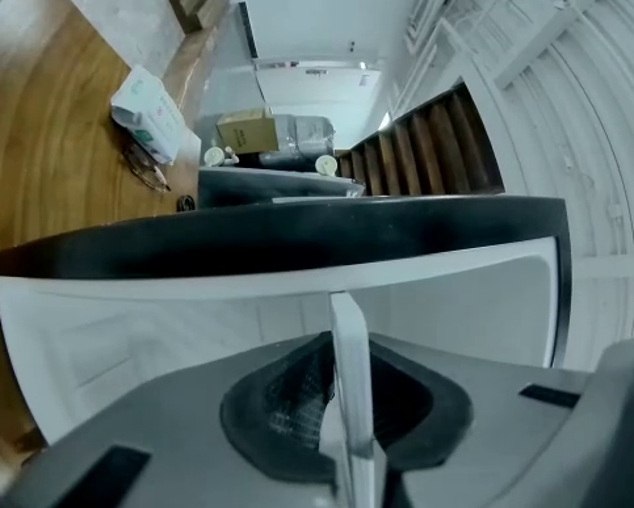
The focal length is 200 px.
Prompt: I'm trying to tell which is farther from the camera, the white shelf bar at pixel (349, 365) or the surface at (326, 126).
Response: the surface at (326, 126)

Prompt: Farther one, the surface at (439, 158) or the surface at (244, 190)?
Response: the surface at (439, 158)

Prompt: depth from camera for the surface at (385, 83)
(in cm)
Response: 261cm

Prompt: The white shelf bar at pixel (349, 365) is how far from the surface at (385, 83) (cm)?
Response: 409cm

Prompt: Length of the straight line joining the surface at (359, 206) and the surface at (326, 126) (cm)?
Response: 235cm

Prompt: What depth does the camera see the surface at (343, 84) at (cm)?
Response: 264cm

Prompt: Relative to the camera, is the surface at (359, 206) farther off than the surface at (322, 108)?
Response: no

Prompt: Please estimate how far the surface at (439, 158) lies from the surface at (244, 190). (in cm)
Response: 205cm

